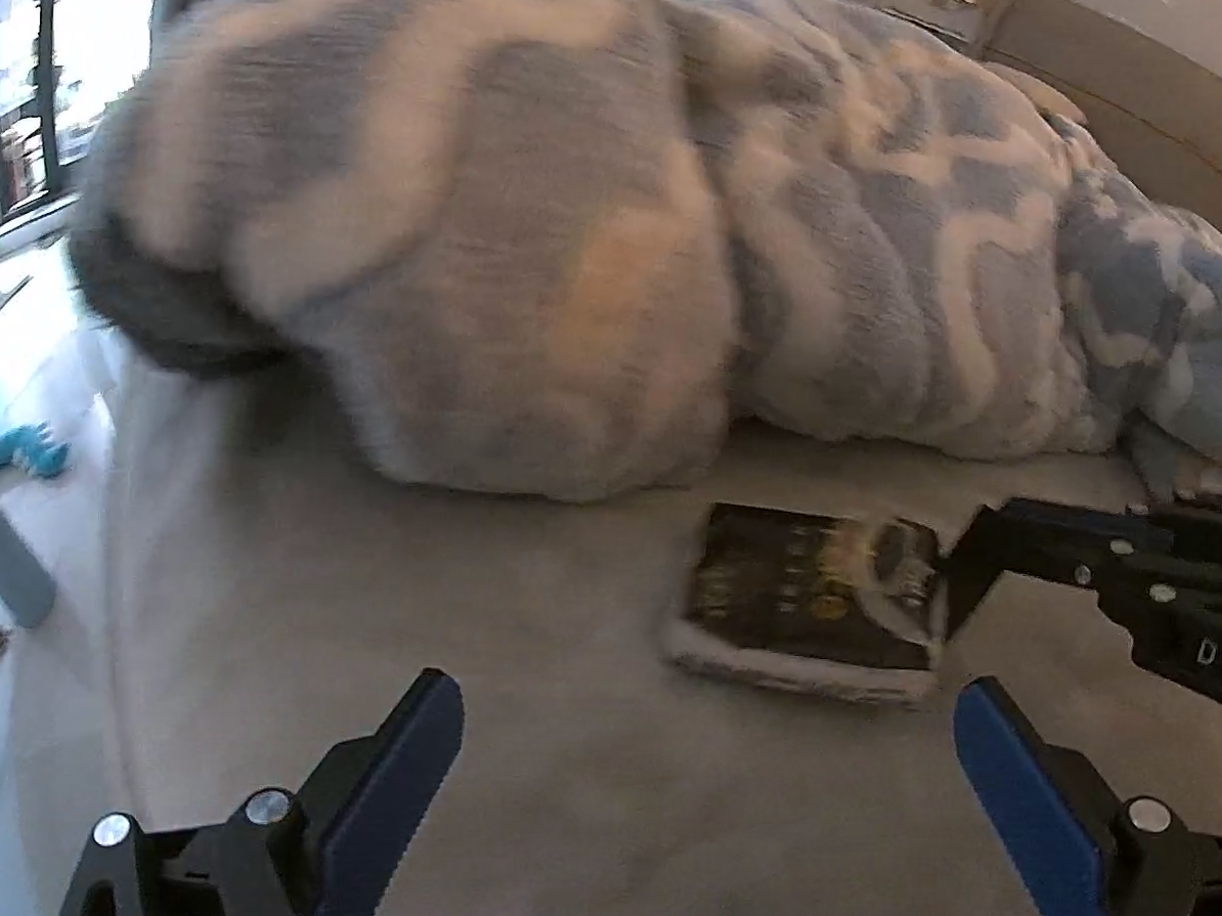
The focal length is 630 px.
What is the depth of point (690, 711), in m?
0.15
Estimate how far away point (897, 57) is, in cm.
24.5
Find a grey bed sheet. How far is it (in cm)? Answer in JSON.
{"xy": [558, 796], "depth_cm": 12.8}
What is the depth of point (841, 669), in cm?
15.2
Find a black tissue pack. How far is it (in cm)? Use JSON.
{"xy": [806, 604], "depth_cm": 16.1}
